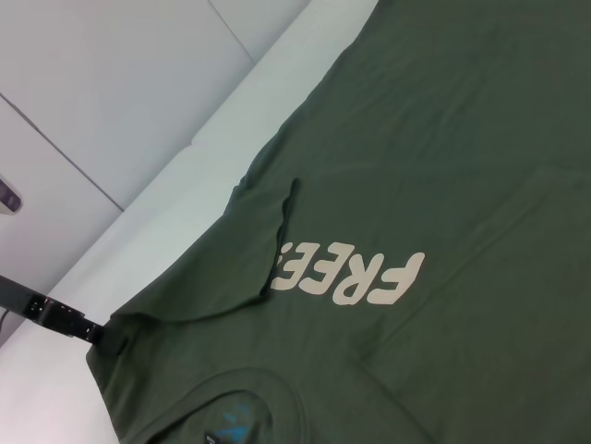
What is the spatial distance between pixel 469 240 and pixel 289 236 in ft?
0.64

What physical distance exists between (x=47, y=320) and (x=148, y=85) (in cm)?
56.8

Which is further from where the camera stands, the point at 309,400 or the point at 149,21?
the point at 149,21

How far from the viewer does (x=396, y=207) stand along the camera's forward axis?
0.46 metres

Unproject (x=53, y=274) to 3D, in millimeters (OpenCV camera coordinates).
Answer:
(-382, 77, 870)

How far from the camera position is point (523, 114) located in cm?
44.4

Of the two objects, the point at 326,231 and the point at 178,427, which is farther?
the point at 326,231

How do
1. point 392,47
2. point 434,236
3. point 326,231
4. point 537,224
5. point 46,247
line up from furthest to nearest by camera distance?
1. point 46,247
2. point 392,47
3. point 326,231
4. point 434,236
5. point 537,224

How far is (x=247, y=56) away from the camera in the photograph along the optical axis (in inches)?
41.43

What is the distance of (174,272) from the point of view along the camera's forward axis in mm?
603

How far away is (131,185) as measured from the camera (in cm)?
93.4

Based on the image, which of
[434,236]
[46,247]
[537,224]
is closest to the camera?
[537,224]

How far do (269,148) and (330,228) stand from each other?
0.774 ft

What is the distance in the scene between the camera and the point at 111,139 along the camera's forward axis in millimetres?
911

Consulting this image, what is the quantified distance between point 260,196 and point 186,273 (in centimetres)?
11.7

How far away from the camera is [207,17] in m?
1.00

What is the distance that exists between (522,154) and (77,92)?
71.0 cm

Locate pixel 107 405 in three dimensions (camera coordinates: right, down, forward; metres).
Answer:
(-0.169, 0.158, 0.491)

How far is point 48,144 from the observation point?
860 mm

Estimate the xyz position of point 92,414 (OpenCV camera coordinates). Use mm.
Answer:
(-193, 176, 523)

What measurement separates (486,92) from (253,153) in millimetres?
336

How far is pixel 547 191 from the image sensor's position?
36.8 cm
